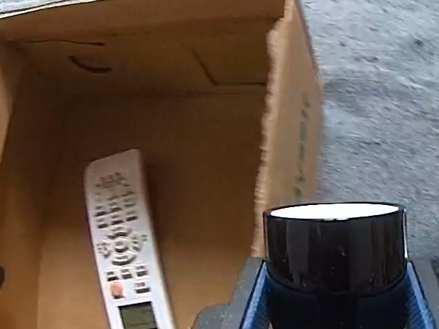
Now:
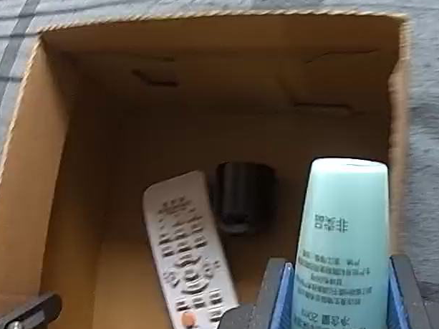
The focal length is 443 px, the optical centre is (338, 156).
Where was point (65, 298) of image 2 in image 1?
[8, 271]
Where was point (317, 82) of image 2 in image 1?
[231, 57]
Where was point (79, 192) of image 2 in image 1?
[21, 171]
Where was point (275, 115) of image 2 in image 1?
[200, 95]
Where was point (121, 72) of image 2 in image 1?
[60, 56]
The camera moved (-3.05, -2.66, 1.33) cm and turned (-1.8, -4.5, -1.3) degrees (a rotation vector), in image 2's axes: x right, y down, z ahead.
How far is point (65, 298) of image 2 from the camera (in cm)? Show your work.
In image 1: (8, 271)
Lens distortion: too large to triangulate
Depth by eye ~ 24.6 cm
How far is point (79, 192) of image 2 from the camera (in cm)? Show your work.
In image 1: (21, 171)
Lens distortion: too large to triangulate
Depth by eye ~ 26.1 cm
